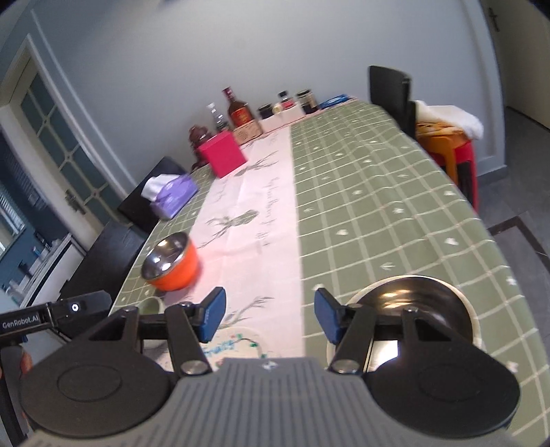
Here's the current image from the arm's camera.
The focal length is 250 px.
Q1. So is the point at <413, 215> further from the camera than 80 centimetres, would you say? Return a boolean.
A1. False

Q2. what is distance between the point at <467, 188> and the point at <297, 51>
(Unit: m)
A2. 0.93 metres.

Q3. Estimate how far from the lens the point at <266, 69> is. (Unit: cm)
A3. 95 centimetres.

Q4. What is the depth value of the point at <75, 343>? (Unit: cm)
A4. 5 centimetres.

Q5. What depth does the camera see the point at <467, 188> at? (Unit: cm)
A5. 86 centimetres.

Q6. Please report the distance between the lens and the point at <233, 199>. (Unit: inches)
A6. 27 inches.

